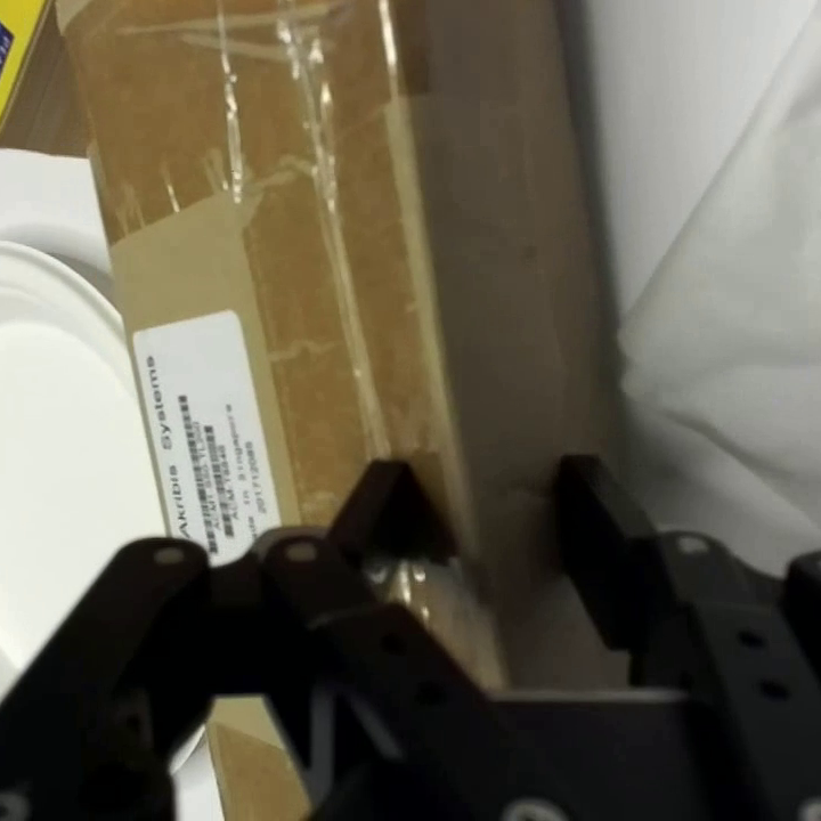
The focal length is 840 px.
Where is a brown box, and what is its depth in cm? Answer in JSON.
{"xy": [333, 138], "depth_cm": 15.2}
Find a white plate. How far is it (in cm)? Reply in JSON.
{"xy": [14, 452], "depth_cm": 34.8}
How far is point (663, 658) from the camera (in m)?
0.116
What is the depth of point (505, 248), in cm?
15.5
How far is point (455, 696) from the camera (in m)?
0.087
